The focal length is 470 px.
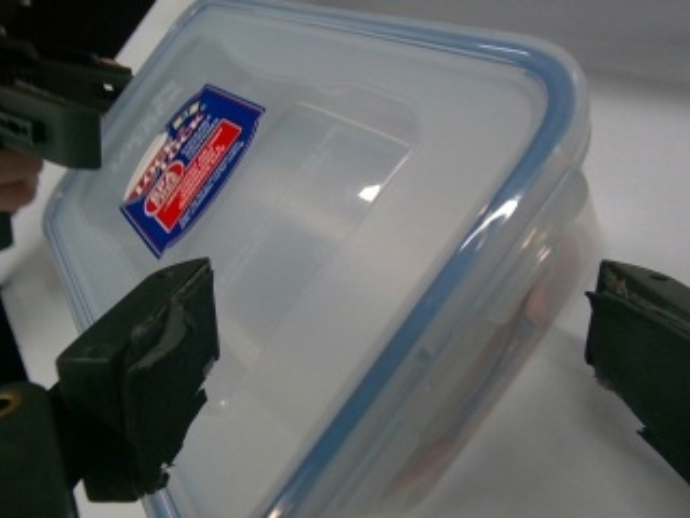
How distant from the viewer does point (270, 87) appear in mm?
135

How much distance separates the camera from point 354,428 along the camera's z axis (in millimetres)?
82

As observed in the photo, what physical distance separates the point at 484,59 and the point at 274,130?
0.184 feet

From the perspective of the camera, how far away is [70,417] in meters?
0.063

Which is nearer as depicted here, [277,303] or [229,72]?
[277,303]

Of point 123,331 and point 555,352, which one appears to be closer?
point 123,331

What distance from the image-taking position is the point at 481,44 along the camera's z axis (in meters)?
0.095

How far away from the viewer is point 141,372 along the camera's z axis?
64mm

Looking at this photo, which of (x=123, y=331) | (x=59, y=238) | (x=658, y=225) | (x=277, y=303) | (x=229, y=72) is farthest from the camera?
(x=59, y=238)

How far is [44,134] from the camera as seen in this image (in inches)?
6.95

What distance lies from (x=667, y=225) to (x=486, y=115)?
0.075 metres

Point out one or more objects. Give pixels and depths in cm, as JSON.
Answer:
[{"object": "label", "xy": [186, 165], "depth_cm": 14.4}]

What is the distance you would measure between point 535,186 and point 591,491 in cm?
8.4

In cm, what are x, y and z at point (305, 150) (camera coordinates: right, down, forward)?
(-1.0, -2.7, 11.5)

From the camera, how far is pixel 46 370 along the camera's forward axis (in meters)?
0.296

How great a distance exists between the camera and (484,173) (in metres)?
0.085

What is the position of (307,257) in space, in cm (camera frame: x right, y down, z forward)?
(-0.8, 0.0, 10.2)

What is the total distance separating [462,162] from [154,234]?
0.309 ft
